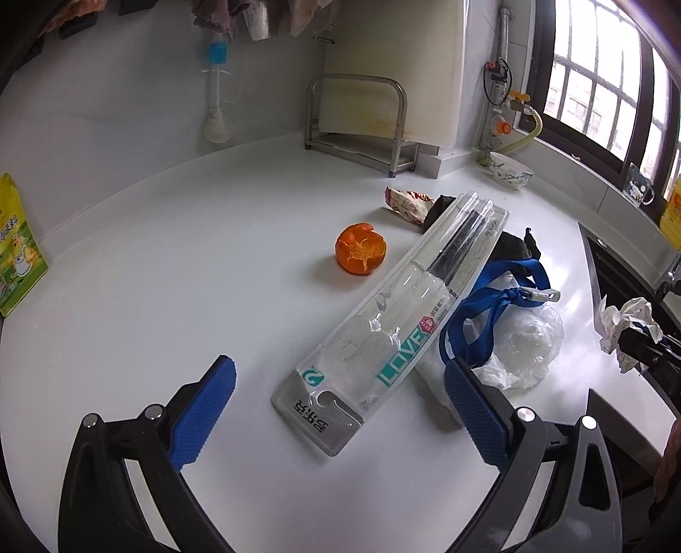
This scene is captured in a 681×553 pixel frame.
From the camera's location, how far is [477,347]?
0.14m

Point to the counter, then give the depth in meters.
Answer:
[178,272], 0.209 meters

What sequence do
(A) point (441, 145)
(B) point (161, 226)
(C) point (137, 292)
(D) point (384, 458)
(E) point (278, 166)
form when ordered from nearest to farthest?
(D) point (384, 458)
(C) point (137, 292)
(B) point (161, 226)
(A) point (441, 145)
(E) point (278, 166)

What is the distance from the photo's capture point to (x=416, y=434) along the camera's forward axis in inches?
5.12

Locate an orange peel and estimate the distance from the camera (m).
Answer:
[361, 248], 0.209 m

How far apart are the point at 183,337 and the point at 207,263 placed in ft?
0.27

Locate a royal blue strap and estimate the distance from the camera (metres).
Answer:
(499, 306), 0.147 metres

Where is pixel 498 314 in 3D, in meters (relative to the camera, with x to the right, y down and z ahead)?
(0.105, 0.020, 0.150)

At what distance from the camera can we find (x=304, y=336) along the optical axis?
0.575 feet

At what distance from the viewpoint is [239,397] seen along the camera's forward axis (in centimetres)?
13.8

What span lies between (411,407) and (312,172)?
1.210 feet

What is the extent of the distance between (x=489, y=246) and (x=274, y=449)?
7.95 inches

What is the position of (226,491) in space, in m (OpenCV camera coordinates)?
(-0.061, 0.109, 0.096)

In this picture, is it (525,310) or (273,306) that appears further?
(273,306)

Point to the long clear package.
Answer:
(395, 323)

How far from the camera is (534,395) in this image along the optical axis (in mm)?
145

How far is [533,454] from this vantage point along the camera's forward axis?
0.04 metres

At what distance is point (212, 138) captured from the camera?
33.6cm

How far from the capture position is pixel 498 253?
0.580 feet

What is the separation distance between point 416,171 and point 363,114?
14.6 centimetres

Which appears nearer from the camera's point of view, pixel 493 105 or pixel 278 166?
pixel 278 166

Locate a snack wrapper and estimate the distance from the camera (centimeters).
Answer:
[406, 202], 27.8 centimeters

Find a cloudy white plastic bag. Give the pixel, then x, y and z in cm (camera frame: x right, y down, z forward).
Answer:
[528,340], at (11.9, 3.5, 13.2)
